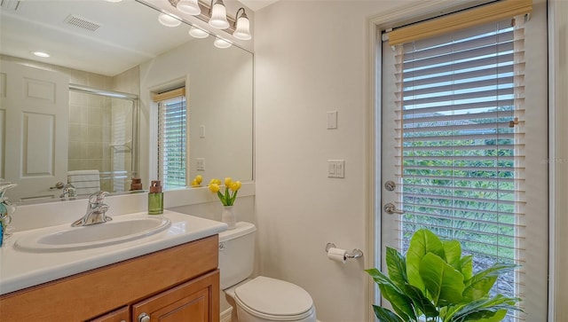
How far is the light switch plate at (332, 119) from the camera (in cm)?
166.0
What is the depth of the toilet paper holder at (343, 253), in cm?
155.8
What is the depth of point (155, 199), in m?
1.342
